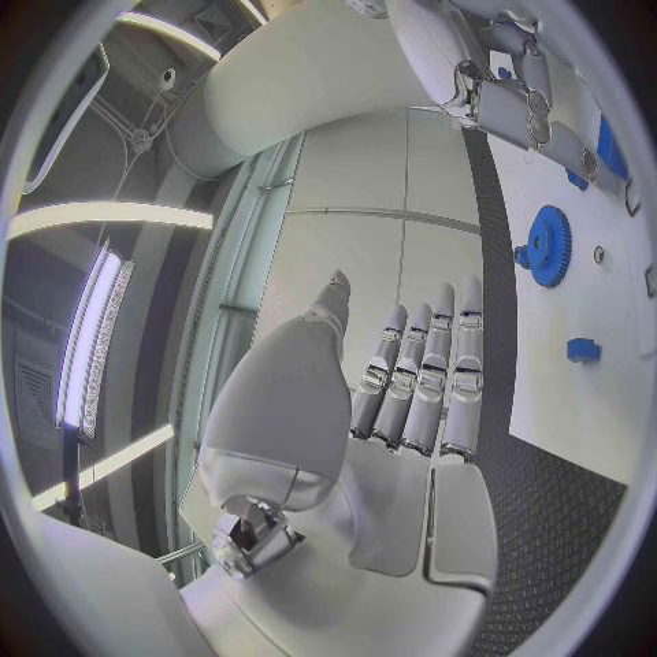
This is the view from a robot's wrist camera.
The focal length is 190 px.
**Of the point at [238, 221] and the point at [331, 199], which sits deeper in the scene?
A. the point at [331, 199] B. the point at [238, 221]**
B

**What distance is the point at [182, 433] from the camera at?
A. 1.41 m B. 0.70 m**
A

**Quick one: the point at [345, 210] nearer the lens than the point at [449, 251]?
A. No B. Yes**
A

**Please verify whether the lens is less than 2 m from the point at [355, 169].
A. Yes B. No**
A

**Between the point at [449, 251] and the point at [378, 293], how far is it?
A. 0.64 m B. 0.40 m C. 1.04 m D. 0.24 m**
B

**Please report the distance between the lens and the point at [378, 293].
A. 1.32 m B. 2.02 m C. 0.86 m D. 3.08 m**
C

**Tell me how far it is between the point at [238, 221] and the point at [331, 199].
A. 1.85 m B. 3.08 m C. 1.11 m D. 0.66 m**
C

